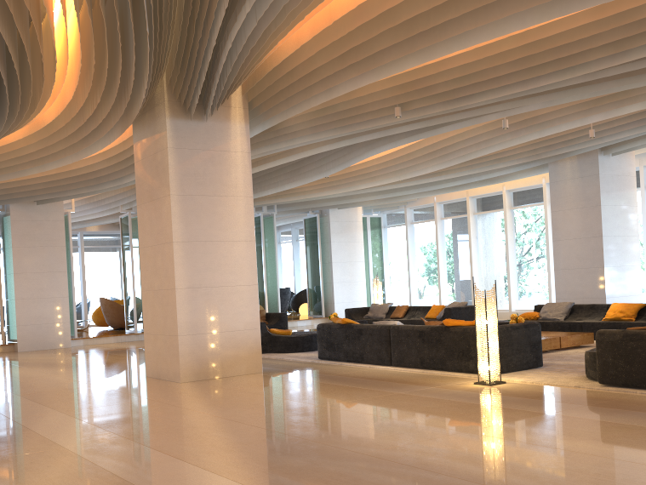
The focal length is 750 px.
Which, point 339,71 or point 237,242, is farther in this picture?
point 237,242

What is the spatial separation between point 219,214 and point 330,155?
17.1ft

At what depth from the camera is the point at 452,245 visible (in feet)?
74.0

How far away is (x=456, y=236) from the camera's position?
2242 cm

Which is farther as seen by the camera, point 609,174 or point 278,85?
point 609,174

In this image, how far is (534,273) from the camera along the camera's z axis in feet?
65.6

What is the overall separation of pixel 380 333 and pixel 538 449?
5553mm

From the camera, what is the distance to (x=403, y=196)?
21465 mm

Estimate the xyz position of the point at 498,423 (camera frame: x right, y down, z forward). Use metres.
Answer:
(1.42, 1.46, 6.01)

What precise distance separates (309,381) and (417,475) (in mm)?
4874

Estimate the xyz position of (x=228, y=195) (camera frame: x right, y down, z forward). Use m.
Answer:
(-1.31, -0.65, 10.55)

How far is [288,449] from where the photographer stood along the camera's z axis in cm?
546

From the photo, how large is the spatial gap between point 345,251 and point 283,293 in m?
3.56

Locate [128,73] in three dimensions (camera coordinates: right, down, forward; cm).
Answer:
(-235, -203, 926)

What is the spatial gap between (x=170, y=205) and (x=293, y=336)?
13.9 feet

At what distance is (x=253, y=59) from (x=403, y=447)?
540 centimetres

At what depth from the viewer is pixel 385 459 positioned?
500 cm

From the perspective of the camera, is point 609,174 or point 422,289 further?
point 422,289

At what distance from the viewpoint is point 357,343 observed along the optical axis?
1098cm

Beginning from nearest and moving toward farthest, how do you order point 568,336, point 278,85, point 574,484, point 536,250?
1. point 574,484
2. point 278,85
3. point 568,336
4. point 536,250

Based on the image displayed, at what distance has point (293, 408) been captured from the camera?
730cm

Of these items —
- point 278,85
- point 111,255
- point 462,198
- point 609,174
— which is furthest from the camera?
point 111,255

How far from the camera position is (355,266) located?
2359 centimetres
